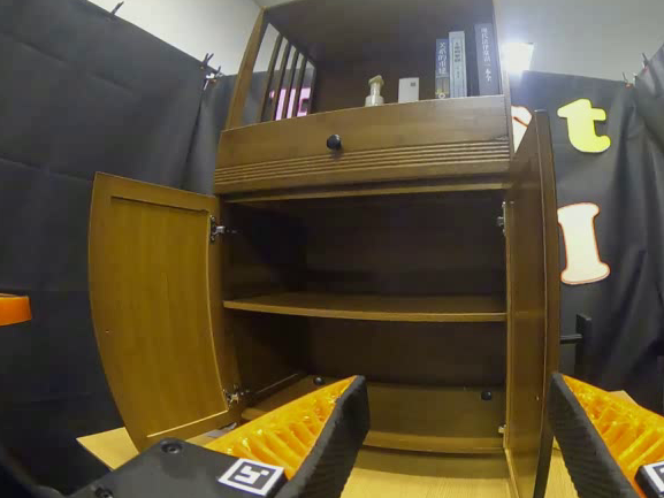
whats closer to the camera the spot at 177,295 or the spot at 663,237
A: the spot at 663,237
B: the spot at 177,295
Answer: B
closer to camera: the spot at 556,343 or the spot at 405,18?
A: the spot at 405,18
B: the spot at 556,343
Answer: B
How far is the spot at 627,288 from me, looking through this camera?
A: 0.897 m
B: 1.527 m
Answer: A
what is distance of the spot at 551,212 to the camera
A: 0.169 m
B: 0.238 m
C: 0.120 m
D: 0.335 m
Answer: B
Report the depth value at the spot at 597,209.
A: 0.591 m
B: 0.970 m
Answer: B
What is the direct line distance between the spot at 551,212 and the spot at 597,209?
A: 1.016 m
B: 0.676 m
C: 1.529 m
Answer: A
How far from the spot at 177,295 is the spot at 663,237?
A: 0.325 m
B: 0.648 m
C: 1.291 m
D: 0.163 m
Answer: C
